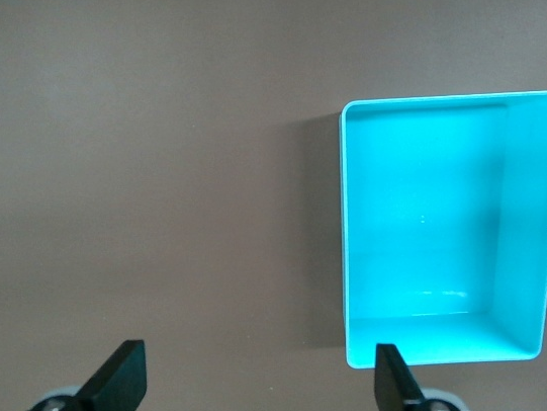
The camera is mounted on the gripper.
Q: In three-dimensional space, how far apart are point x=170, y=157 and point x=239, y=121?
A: 0.104 meters
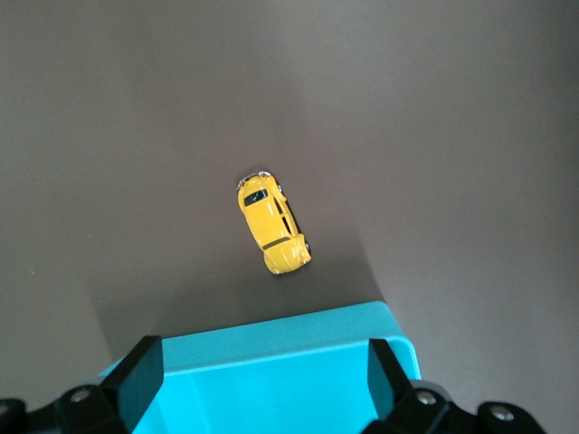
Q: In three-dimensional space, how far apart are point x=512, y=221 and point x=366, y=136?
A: 0.170 meters
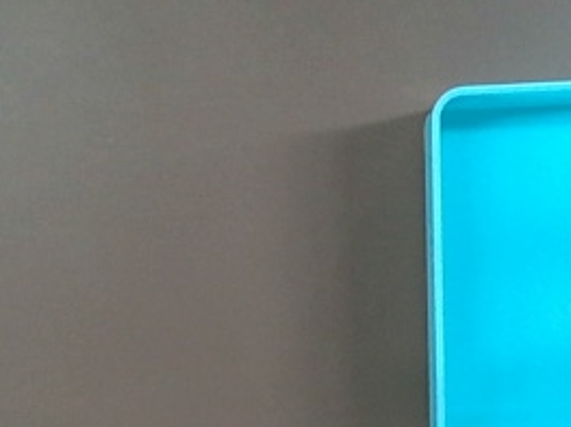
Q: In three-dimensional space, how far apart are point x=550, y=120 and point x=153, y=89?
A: 0.238 meters
